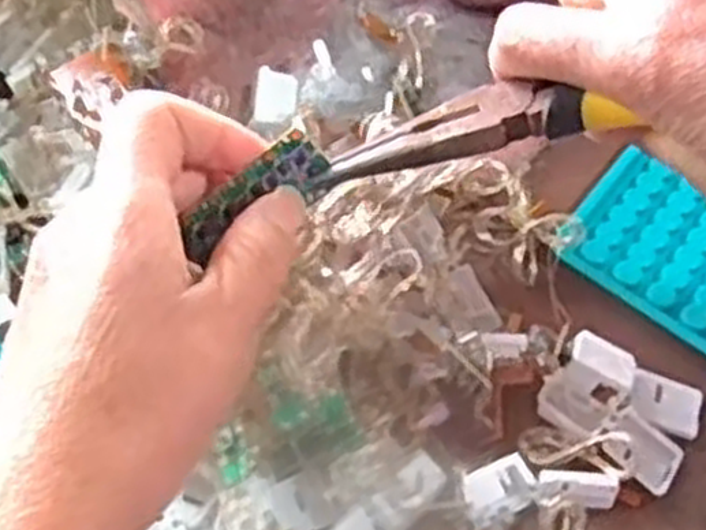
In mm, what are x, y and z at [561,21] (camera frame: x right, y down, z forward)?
(56, -65, 279)

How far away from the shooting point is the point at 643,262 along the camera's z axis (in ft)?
1.455

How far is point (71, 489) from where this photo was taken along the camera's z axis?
253mm

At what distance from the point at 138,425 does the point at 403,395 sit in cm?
14.8

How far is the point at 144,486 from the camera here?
25.9cm

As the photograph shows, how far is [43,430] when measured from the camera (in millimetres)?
257

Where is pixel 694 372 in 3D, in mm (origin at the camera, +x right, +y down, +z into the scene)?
(132, 41, 418)

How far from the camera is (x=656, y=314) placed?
1.401 feet

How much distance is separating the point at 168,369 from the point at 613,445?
0.632 ft

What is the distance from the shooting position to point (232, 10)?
0.438m

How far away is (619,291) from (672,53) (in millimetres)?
191

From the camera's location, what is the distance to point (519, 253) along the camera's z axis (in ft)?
1.428

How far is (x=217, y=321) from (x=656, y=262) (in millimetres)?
233

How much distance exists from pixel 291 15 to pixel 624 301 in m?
0.186

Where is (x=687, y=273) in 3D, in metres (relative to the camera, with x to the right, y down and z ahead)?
(0.137, 0.004, 0.439)

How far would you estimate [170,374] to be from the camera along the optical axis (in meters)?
0.263

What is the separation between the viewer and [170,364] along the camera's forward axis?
0.264 metres

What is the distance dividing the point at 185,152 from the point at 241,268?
38mm
